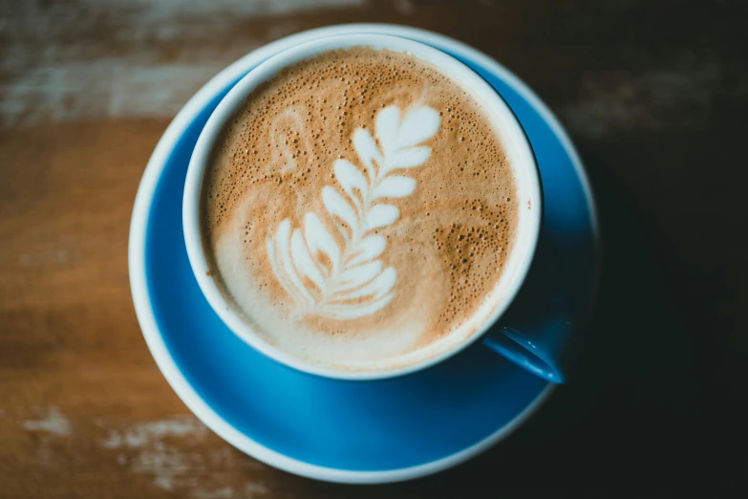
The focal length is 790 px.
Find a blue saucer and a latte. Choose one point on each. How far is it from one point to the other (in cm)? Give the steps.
Blue saucer: at (348, 407), depth ~ 25.4 cm
Latte: at (358, 207), depth ~ 23.5 cm
Gap in the image plane ~ 6.3 cm
Depth gap = 25.4 - 23.5 = 1.9 cm
Straight-line distance = sqrt(gap in the image plane**2 + depth gap**2) = sqrt(6.3**2 + 1.9**2) = 6.6 cm
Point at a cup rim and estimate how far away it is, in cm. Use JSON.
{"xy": [231, 110], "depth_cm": 23.8}
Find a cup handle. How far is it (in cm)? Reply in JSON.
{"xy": [536, 343], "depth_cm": 22.6}
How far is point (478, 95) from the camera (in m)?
0.238
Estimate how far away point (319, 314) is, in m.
0.231
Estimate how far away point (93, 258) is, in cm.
28.5
